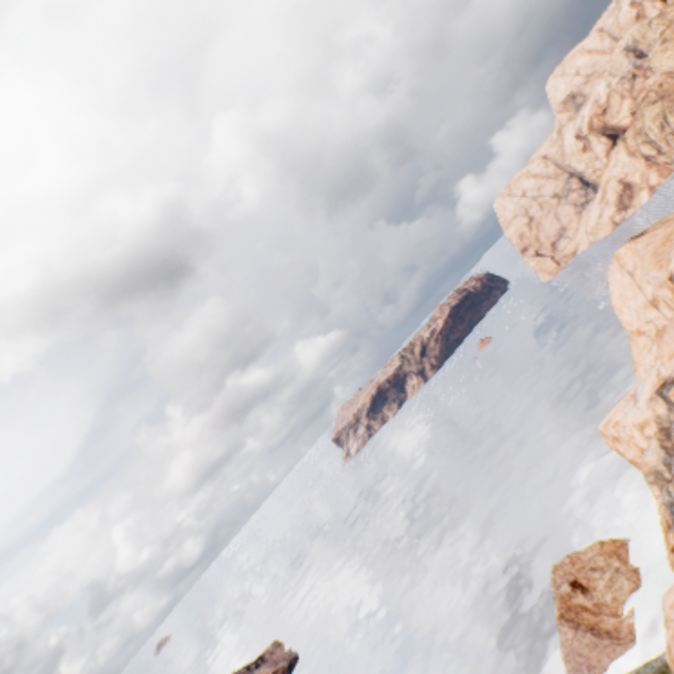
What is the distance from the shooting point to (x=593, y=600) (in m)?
54.5

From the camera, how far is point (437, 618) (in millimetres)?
77837

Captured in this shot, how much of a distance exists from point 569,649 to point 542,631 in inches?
283

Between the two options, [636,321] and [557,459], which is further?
[557,459]

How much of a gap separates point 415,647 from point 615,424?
202ft

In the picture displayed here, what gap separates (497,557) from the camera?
7674cm

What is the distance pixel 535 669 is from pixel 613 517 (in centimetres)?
1670

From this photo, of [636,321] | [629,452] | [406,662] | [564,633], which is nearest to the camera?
[629,452]

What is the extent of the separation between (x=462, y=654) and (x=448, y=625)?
7361 mm

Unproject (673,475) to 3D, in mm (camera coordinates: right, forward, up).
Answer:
(10051, 19521, -4062)

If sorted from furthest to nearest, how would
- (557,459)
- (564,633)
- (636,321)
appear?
(557,459) → (564,633) → (636,321)

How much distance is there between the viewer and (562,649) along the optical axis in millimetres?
52167

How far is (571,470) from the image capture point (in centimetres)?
7755

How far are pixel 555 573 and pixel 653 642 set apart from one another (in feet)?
43.9

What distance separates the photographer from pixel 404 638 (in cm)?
8116

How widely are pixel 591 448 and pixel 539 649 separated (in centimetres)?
2826

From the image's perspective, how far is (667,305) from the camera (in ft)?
136

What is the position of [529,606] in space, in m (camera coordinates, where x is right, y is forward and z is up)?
(18.58, 63.28, -26.41)

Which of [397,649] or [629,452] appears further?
[397,649]

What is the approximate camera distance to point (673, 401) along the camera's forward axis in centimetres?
1783

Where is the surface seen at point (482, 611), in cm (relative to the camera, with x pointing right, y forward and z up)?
(1551, 7008, -3012)

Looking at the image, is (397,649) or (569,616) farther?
(397,649)

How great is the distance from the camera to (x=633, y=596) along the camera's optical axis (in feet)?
171
